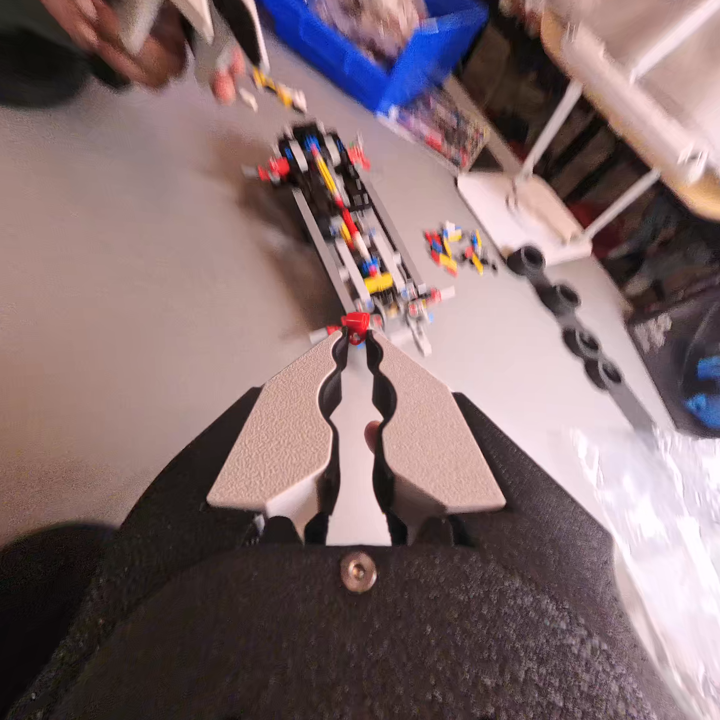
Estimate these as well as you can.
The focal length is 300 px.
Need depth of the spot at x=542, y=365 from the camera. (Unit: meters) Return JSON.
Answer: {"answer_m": 0.339}
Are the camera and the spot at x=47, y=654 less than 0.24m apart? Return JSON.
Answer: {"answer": true}
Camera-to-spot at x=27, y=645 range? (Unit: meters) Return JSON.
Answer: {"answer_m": 0.124}
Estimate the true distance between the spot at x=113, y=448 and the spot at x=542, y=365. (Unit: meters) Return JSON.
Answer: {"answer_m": 0.387}
